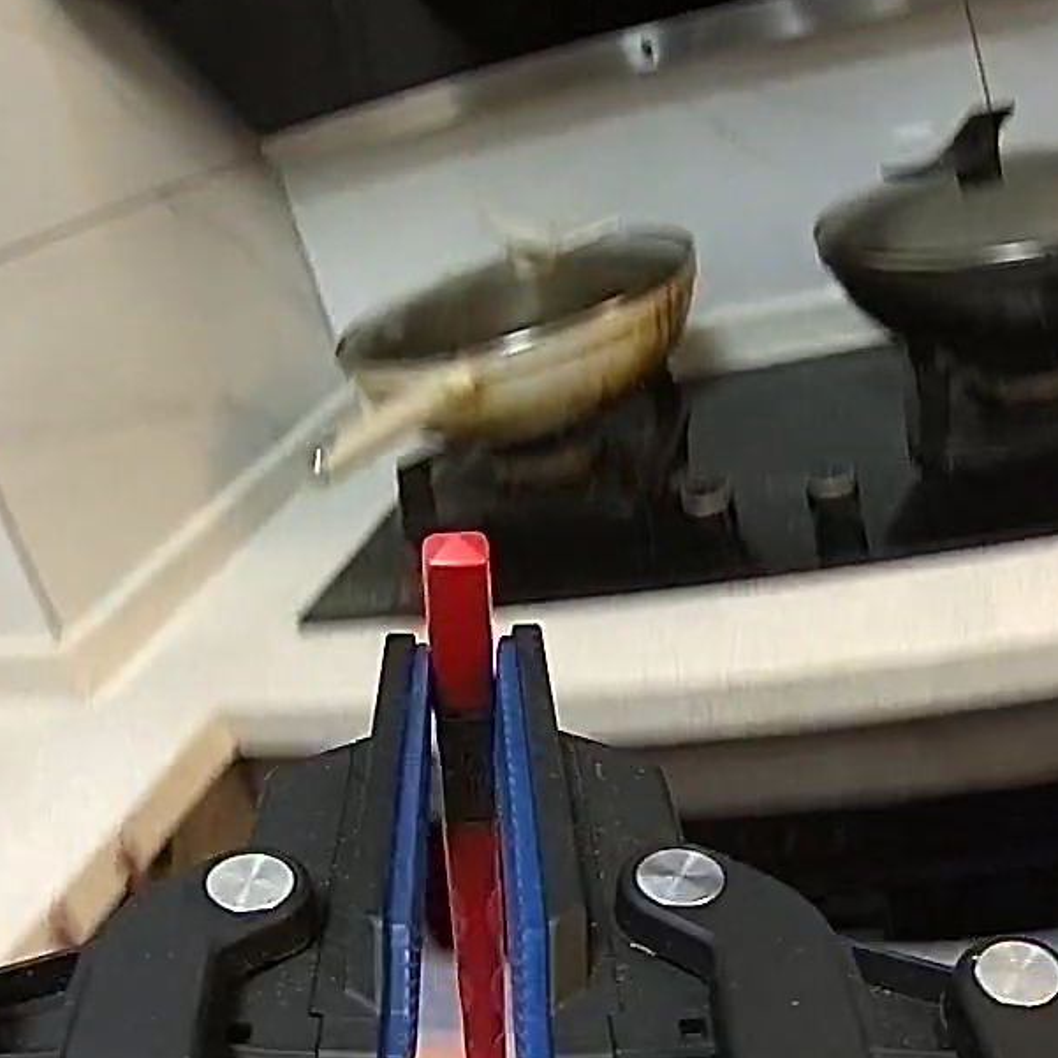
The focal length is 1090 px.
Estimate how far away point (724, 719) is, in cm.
64.3
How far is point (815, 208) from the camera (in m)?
1.088
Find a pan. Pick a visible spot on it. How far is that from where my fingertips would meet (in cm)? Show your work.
Where the fingertips would meet: pixel (477, 700), depth: about 12.9 cm
Pan: pixel (514, 349), depth: about 81.6 cm
Forward = object depth - fingertip depth = 81.6 - 12.9 = 68.7 cm
Right of the fingertips: about 3.4 cm
Down from the fingertips: about -7.4 cm
Distance = sqrt(forward^2 + right^2 + down^2) = sqrt(68.7^2 + 3.4^2 + (-7.4)^2) = 69.2 cm
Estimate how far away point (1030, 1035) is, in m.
0.056
